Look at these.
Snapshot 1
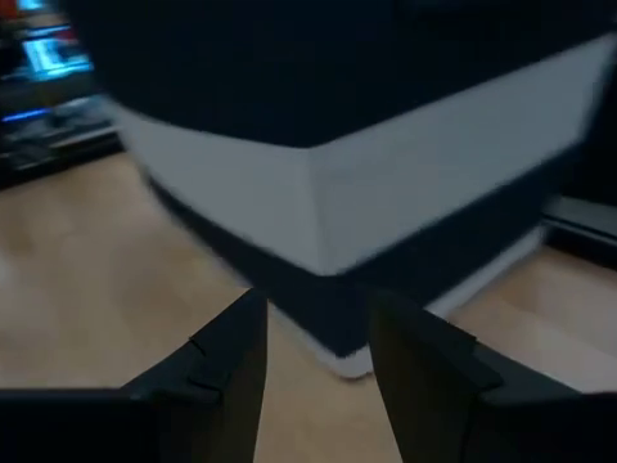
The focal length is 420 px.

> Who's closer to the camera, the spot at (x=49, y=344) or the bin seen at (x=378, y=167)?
The bin seen at (x=378, y=167)
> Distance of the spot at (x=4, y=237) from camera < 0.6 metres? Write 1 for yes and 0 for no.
1
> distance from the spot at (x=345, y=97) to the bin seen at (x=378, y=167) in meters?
About 0.038 metres
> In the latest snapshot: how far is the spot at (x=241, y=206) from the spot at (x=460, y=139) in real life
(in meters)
About 0.114 metres
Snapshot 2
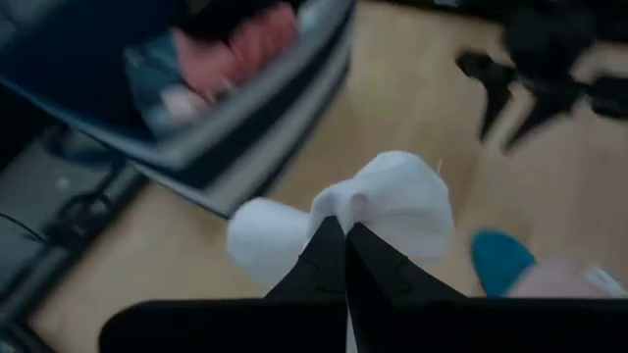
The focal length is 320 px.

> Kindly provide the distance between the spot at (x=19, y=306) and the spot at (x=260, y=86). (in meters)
About 0.491 metres
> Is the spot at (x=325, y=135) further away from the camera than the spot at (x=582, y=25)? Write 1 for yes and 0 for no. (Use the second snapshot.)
1
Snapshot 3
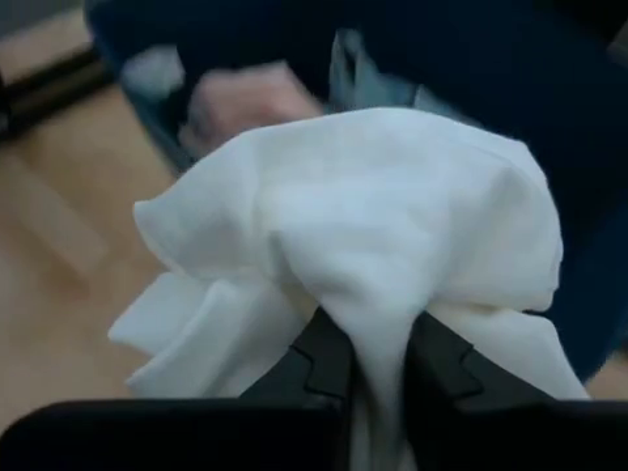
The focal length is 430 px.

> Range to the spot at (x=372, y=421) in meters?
About 0.084 metres
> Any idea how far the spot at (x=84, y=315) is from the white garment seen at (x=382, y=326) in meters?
About 0.455 metres
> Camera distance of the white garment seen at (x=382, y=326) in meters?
About 0.083 metres
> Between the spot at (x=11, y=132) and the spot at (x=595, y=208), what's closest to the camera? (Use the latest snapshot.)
The spot at (x=595, y=208)
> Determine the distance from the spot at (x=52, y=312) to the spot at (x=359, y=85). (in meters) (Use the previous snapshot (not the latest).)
About 0.615 metres
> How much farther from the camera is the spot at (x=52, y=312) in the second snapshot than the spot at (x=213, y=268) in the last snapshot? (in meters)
0.330 metres
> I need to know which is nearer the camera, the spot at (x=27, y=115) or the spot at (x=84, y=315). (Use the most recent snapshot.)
The spot at (x=84, y=315)
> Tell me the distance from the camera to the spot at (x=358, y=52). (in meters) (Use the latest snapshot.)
About 0.411 metres
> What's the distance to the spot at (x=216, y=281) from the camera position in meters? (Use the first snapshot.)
About 0.353 metres
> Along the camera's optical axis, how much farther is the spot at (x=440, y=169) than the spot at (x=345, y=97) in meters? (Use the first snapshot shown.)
About 0.058 metres
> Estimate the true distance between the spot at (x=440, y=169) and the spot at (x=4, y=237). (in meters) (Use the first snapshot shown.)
About 0.483 metres
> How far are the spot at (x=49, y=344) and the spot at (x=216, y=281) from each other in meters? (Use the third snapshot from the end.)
About 0.136 metres
